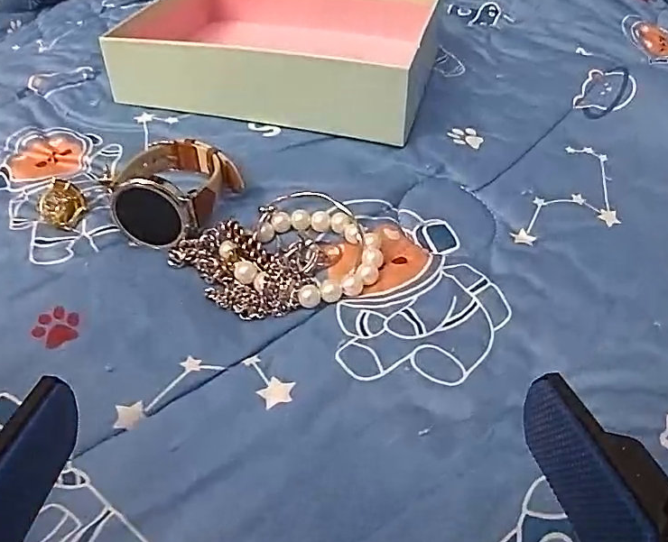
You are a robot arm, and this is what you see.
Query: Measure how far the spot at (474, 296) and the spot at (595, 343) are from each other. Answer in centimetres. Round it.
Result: 6
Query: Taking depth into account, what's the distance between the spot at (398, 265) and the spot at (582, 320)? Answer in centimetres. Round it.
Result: 9
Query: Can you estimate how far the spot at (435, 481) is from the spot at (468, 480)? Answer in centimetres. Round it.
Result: 1
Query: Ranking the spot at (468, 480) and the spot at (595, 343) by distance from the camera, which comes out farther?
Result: spot at (595, 343)
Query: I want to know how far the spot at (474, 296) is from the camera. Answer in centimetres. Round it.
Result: 23
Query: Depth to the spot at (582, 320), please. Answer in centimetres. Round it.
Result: 22
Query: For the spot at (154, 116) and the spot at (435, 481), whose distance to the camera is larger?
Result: spot at (154, 116)
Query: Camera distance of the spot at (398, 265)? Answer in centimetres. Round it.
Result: 25
